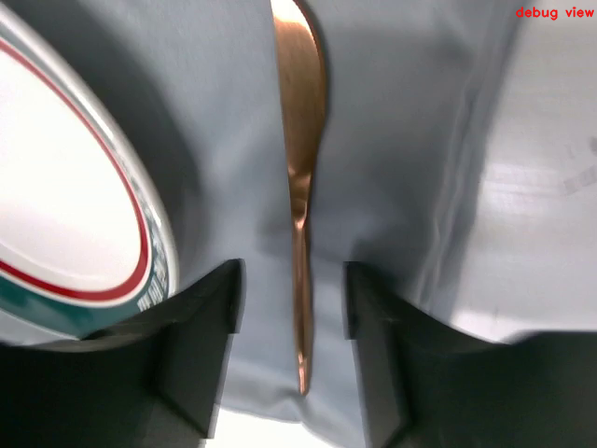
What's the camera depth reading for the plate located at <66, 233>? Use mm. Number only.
192
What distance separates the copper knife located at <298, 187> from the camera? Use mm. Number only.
136
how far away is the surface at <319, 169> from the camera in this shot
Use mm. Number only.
130
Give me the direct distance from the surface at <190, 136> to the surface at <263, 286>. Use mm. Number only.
78
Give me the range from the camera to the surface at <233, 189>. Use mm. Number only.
146
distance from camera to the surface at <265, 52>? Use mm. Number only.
111
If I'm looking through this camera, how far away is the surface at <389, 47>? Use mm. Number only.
101
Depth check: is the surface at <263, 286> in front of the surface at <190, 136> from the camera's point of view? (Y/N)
N
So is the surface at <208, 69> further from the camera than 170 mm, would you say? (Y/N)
N
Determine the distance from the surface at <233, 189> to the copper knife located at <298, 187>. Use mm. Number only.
28
